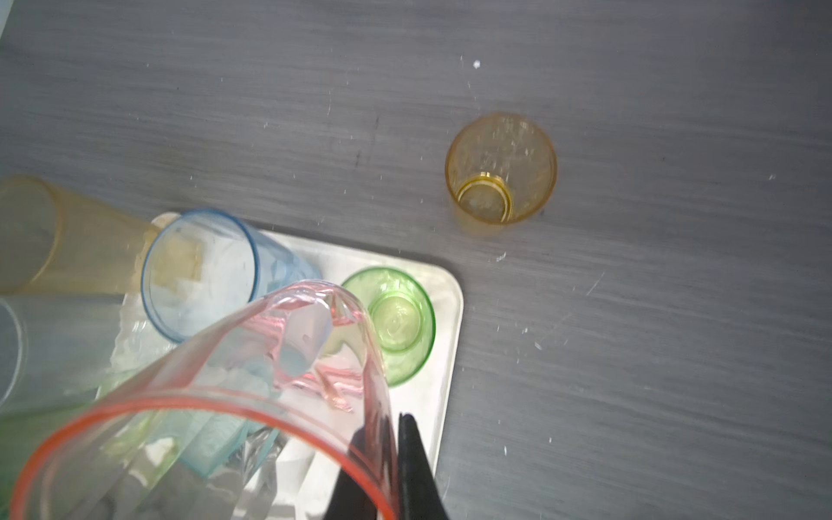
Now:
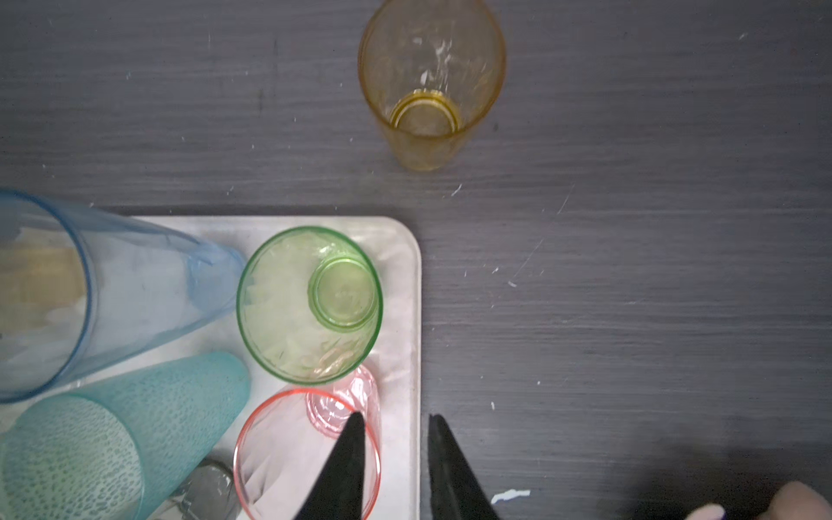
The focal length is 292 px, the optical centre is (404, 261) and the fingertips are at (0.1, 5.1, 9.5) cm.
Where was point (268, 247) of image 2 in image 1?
[359, 276]
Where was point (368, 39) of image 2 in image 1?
[457, 141]
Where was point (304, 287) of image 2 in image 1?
[364, 310]
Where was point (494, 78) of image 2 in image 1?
[546, 183]
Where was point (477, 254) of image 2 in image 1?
[511, 314]
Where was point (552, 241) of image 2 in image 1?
[578, 317]
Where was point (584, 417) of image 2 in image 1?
[589, 484]
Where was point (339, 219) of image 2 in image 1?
[401, 261]
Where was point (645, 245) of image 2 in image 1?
[664, 338]
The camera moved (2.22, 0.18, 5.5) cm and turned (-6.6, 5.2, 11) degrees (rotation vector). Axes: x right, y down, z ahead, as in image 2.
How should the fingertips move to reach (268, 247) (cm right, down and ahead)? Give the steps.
Same point in image 1: (359, 276)
Lens distortion: small
Without the rotation = (359, 276) rotated by (6.6, -5.2, -11) degrees = (332, 254)
Parallax in x = 332 - 268 = 64 px
Pixels from centre = 332 - 404 = -72 px
Depth = (focal length · move right - pixels from centre · move ahead) / parallax = (292 · 2.22 - (-72) · 5.5) / 64 = (648.24 - (-396)) / 64 = 1044.24 / 64 = 16.3 cm
Right of the camera = (x - centre x) · depth / focal length = (268 - 404) · 16.3 / 292 = -7.6 cm
Down from the camera = (y - centre y) · depth / focal length = (247 - 261) · 16.3 / 292 = -0.8 cm
From the fingertips = (right, down, depth) - fingertips = (-7.6, -0.8, 16.3) - (0.1, 5.1, 9.5) = (-7.7, -5.9, 6.8) cm
Between the fingers? no
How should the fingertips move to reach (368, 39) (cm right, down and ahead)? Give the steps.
Same point in image 1: (457, 141)
Lens distortion: small
Without the rotation = (457, 141) rotated by (6.6, -5.2, -11) degrees = (404, 95)
Parallax in y = 95 - 39 = 56 px
Pixels from centre = 95 - 261 = -166 px
Depth = (focal length · move down - pixels from centre · move ahead) / parallax = (292 · 0.18 - (-166) · 5.5) / 56 = (52.56 - (-913)) / 56 = 965.56 / 56 = 17.2 cm
Right of the camera ≈ -2.1 cm
Down from the camera ≈ -12.2 cm
From the fingertips = (right, down, depth) - fingertips = (-2.1, -12.2, 17.2) - (0.1, 5.1, 9.5) = (-2.2, -17.3, 7.7) cm
Between the fingers? no
